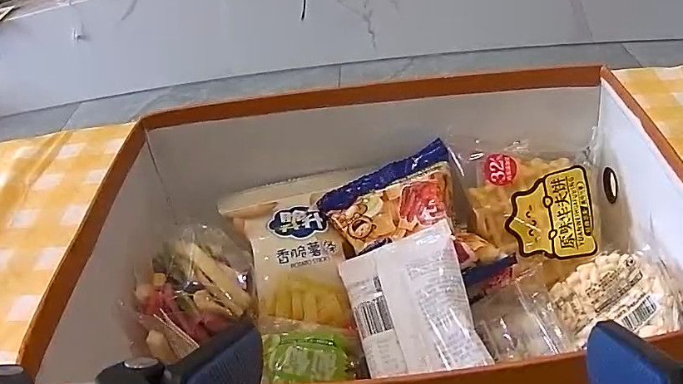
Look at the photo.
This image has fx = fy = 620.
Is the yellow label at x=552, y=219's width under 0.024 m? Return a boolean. False
